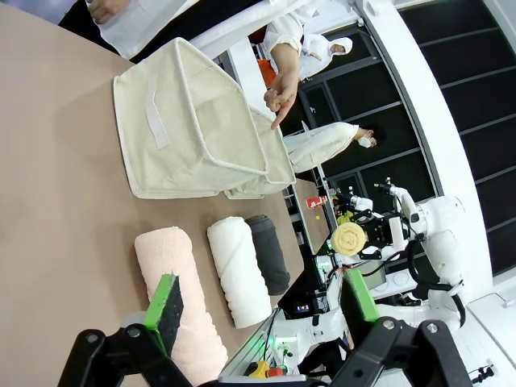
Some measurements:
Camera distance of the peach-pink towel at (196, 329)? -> 33.8 cm
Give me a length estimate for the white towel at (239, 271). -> 20.9 cm
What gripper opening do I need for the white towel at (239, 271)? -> 7.7 cm
